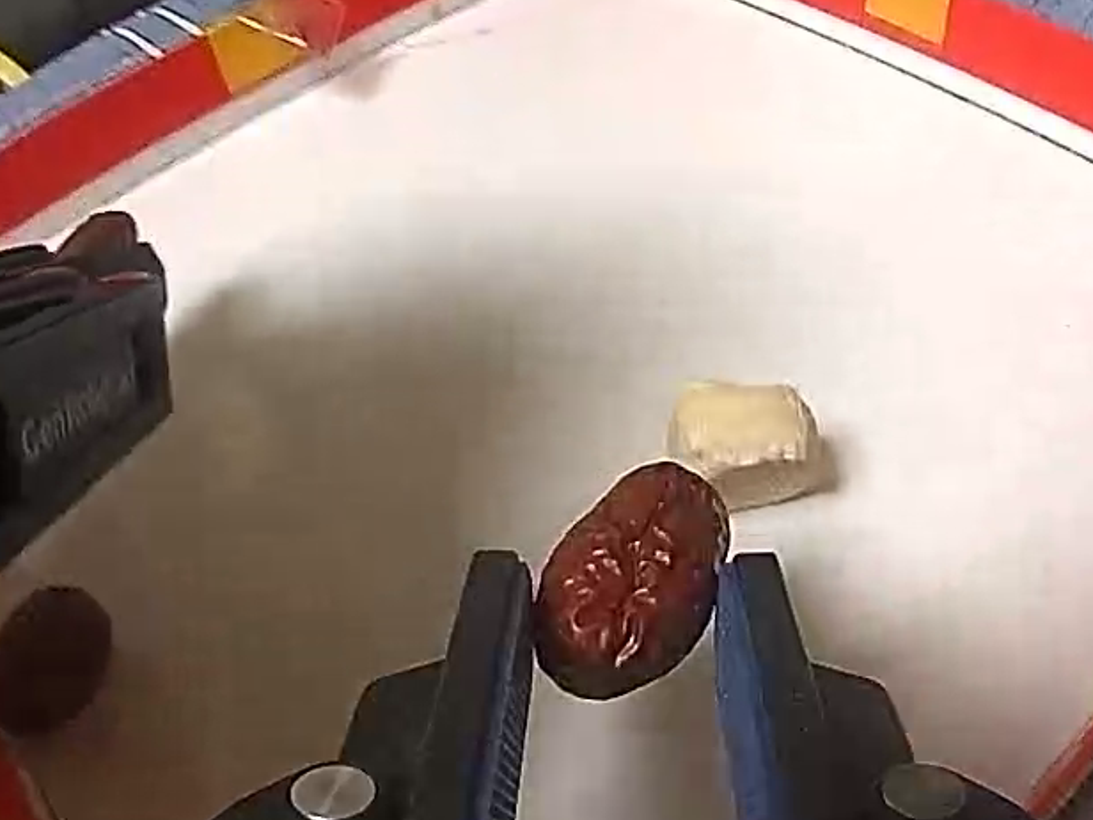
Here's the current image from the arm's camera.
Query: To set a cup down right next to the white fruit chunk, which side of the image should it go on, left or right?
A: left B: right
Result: B: right
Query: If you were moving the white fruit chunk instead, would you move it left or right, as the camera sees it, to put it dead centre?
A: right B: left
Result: B: left
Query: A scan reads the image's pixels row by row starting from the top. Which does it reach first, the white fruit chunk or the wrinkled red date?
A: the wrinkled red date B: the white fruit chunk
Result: B: the white fruit chunk
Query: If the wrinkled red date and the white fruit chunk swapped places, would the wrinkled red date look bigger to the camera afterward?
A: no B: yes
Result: A: no
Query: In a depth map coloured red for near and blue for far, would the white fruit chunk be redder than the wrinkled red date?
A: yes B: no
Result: B: no
